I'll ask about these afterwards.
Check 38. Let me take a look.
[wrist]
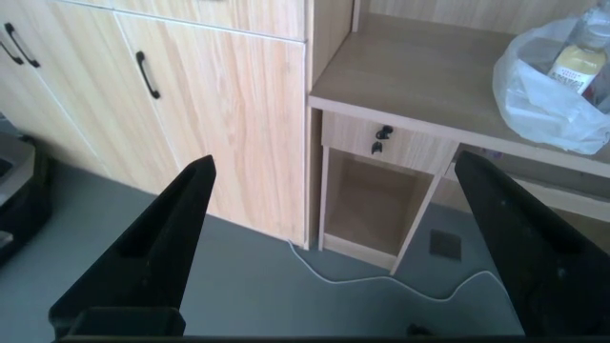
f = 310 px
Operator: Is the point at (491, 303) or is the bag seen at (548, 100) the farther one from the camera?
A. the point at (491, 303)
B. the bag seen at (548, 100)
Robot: A.
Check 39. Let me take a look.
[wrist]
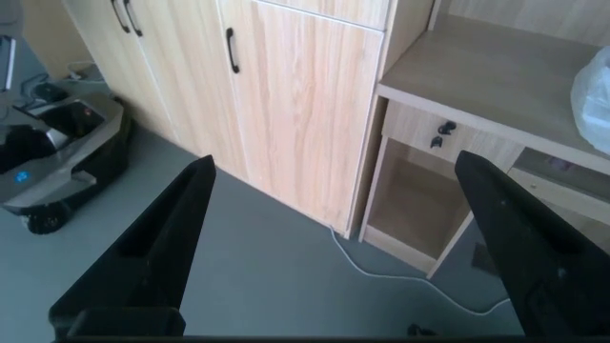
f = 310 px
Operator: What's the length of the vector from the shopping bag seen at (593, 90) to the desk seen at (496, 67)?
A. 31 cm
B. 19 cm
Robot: B.
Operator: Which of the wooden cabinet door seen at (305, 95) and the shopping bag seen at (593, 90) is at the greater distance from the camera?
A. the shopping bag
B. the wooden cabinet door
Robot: B.
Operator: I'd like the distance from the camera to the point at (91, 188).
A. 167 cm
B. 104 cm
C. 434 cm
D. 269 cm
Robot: B.
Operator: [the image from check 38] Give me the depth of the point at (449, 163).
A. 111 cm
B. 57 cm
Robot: B.
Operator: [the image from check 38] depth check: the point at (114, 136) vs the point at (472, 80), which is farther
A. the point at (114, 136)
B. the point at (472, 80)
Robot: A.
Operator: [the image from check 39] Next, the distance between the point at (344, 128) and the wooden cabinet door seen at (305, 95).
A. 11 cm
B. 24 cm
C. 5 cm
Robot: A.
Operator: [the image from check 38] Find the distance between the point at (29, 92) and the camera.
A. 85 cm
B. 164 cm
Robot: A.
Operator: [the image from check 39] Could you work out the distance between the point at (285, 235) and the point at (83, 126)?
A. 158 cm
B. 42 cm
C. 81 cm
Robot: C.
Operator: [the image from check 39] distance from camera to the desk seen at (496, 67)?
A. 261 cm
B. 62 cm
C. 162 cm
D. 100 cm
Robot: B.
